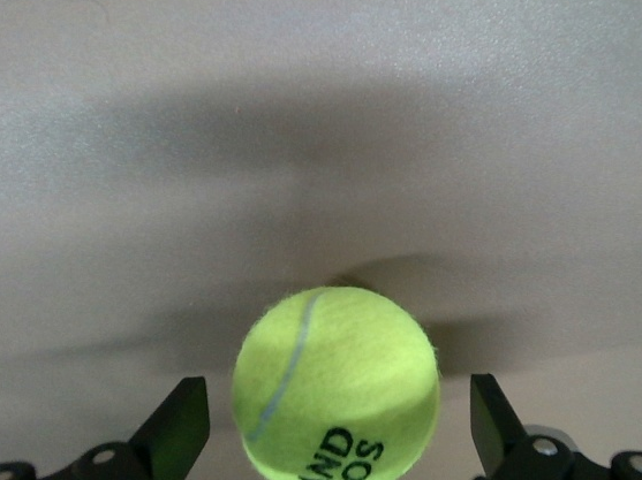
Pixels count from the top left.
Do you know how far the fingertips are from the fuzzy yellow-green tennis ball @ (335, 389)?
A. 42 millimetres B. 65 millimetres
A.
